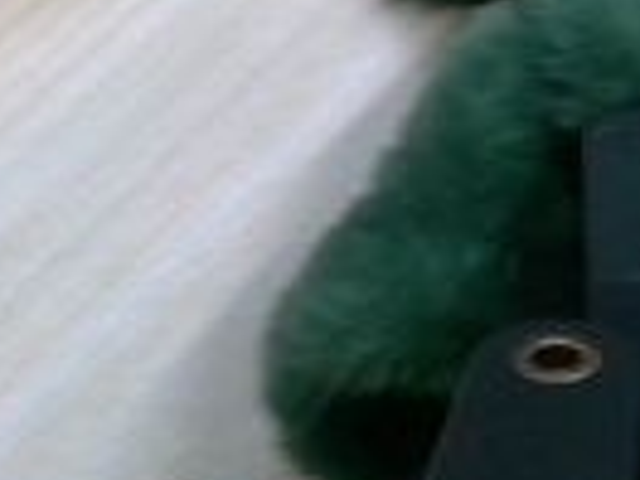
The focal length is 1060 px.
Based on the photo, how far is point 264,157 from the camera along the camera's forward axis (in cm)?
12.4

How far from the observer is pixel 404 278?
91 millimetres

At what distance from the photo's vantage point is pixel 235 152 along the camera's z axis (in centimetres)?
12.5

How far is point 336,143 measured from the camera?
0.125 m

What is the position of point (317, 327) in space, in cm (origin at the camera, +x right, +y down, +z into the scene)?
(0.0, 0.7, 9.1)

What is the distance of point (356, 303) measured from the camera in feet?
0.299

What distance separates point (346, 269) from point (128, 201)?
0.038m

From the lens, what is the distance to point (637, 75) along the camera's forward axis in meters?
0.094

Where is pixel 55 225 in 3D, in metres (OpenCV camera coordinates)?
(-0.027, -0.002, 0.123)

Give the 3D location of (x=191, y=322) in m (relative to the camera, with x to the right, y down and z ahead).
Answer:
(-0.013, 0.008, 0.118)

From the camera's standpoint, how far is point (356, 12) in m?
0.131

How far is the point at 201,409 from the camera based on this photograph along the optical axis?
0.375 ft

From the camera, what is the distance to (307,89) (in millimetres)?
127
